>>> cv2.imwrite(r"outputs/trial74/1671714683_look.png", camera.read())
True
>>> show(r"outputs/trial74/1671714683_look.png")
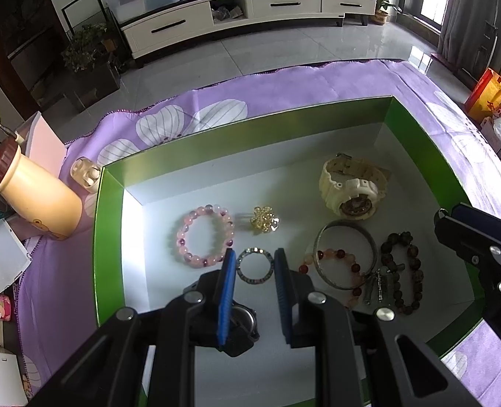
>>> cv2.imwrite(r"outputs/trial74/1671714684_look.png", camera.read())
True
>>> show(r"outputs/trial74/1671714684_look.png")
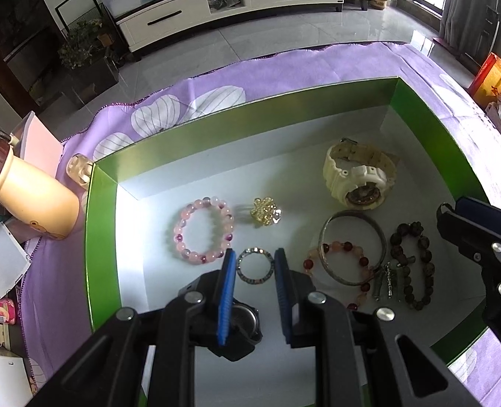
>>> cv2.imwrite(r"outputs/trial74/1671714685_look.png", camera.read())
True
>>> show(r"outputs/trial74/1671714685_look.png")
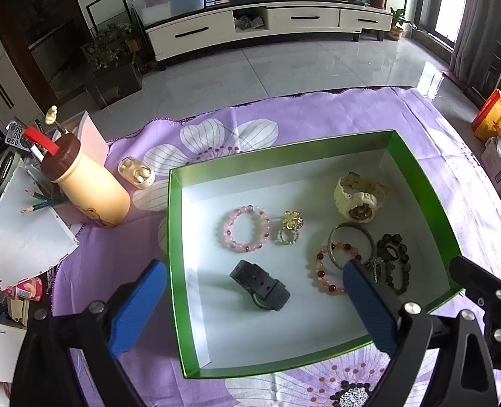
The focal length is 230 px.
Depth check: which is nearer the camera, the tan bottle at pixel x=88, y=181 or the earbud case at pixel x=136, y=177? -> That would be the tan bottle.
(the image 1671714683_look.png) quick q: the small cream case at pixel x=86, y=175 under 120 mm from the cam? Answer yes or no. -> no
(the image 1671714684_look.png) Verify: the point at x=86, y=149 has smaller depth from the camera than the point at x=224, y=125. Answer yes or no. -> no
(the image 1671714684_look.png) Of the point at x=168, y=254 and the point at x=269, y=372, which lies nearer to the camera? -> Pretty sure it's the point at x=269, y=372.
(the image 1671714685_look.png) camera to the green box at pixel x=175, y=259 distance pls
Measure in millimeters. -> 194 mm.
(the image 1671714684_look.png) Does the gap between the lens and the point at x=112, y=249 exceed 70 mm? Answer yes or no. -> yes
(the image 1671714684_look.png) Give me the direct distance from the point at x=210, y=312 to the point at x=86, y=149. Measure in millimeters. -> Looks like 317 mm.
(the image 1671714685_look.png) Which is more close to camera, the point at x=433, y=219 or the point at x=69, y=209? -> That would be the point at x=433, y=219.
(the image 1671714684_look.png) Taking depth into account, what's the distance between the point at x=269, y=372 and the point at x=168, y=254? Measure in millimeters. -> Roughly 131 mm in a straight line.
